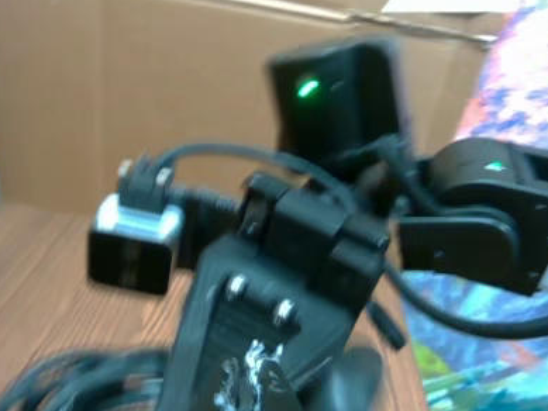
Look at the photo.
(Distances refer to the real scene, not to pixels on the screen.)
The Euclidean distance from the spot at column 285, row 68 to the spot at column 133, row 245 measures 11 cm.
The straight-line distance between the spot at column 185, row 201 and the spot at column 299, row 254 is 7 cm.
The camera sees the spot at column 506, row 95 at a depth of 76 cm.
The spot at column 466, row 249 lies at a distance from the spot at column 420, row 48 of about 55 cm.
